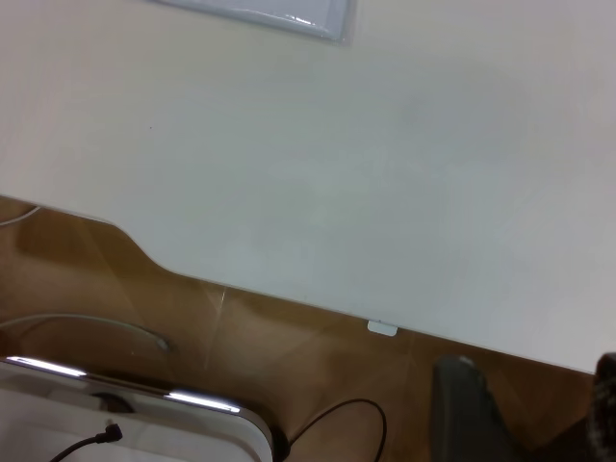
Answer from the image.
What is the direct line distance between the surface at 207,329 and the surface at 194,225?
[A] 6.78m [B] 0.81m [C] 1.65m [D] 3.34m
B

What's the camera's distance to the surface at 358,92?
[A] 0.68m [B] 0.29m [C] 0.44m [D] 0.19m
C

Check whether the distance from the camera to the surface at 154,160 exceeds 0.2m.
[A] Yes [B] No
A

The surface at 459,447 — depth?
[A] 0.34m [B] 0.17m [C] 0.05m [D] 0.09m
D

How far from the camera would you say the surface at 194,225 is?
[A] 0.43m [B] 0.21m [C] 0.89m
A

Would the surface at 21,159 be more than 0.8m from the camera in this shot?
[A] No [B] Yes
A

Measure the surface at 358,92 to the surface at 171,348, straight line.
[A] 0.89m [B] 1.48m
A

